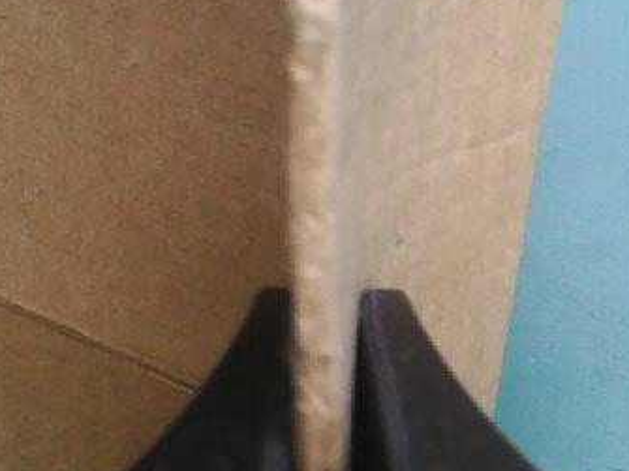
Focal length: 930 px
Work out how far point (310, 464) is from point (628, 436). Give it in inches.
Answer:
It's about 11in.
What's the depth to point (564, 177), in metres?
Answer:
The depth is 0.36m.
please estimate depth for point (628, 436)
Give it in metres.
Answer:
I'd say 0.35m.
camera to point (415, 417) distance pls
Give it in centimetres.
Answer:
It's about 9cm away.
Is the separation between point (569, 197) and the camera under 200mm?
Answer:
no
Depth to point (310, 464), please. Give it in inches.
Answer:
That's 4in.
